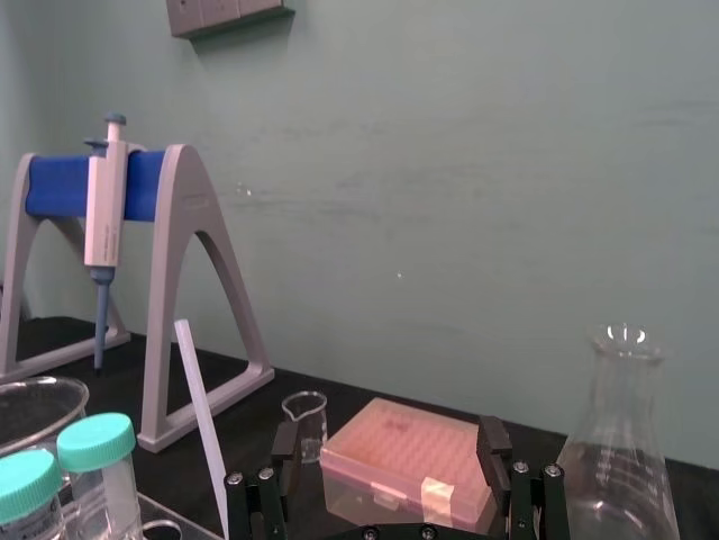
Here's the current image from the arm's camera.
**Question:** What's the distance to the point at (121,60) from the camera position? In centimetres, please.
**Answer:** Approximately 95.2 centimetres.

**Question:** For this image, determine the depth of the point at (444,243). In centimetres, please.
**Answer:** Approximately 69.4 centimetres.

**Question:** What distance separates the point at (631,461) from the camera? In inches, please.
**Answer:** Approximately 9.9 inches.

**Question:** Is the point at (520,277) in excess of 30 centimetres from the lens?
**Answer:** Yes.

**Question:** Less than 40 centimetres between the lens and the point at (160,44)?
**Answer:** No.

